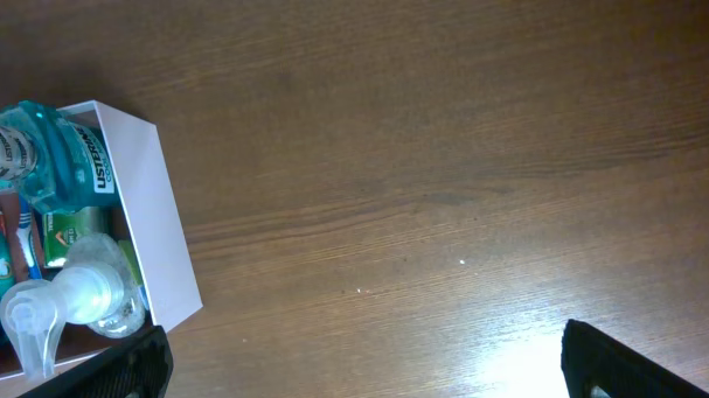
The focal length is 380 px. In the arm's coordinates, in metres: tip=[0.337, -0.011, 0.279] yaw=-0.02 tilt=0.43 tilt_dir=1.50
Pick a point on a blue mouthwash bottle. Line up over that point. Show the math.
Blue mouthwash bottle: pixel (44, 153)
Spot straight below the gripper: (347, 244)
Gap right in the picture ≈ -0.198 m
Gap up in the picture ≈ 0.071 m
Picture right, in the arm's axes = (cos(yaw), sin(yaw)) = (cos(-0.02), sin(-0.02)) = (1.000, -0.020)
Picture up, in the arm's axes = (-sin(yaw), cos(yaw)) = (0.020, 1.000)
Move = gap right × picture right + gap up × picture up = -0.198 × (1.000, -0.020) + 0.071 × (0.020, 1.000) = (-0.197, 0.075) m
Goal = tip + move = (0.337, -0.011) + (-0.197, 0.075) = (0.140, 0.064) m
Distance to move = √((-0.197)² + 0.075²) = 0.211 m
Lined up before the move (within 0.02 m)? 0.211 ≥ 0.02, so no
